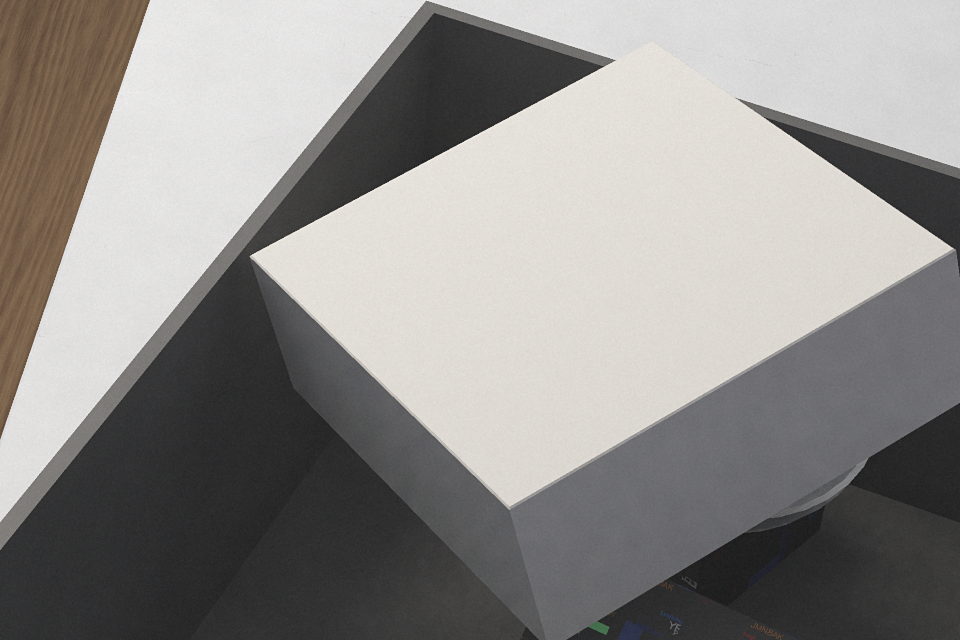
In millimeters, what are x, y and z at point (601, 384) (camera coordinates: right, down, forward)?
(50, 27, 1171)

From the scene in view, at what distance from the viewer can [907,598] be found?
57.59 inches

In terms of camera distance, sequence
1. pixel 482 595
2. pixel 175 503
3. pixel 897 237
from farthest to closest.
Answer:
pixel 482 595 > pixel 175 503 > pixel 897 237

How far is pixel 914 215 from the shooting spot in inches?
55.12

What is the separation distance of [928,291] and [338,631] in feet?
1.247

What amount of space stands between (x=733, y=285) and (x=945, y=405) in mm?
112

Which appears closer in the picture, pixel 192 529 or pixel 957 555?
pixel 192 529

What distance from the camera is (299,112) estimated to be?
1738mm

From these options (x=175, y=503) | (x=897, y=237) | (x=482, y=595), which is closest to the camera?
(x=897, y=237)

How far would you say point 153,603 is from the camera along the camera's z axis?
1336 millimetres

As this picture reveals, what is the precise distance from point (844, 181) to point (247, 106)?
58.6 centimetres

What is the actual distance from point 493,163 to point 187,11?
21.68 inches

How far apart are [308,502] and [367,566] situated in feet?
0.178

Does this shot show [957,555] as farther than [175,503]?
Yes

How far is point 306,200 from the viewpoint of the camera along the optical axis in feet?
4.446

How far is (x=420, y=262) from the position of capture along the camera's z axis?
126.2 centimetres

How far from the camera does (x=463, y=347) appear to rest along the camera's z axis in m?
1.209

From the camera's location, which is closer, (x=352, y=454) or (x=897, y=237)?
(x=897, y=237)

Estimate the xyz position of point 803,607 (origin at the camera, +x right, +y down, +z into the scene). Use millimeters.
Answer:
(166, 147, 1452)

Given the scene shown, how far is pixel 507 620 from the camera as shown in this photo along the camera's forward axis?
143.0cm

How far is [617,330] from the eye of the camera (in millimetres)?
1196

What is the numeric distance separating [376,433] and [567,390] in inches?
4.48

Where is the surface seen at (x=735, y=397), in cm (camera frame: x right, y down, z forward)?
(10.5, 3.2, 116.2)
